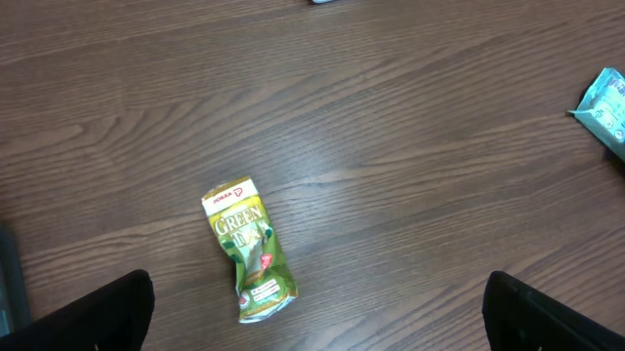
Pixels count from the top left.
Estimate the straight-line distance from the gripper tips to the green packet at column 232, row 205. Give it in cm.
Approx. 22.2 cm.
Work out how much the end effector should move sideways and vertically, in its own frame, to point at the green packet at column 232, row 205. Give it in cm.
Left by 7.7 cm, down by 8.6 cm.
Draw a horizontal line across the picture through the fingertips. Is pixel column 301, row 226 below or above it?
Above.
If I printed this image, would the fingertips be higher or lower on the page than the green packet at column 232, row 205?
Lower.
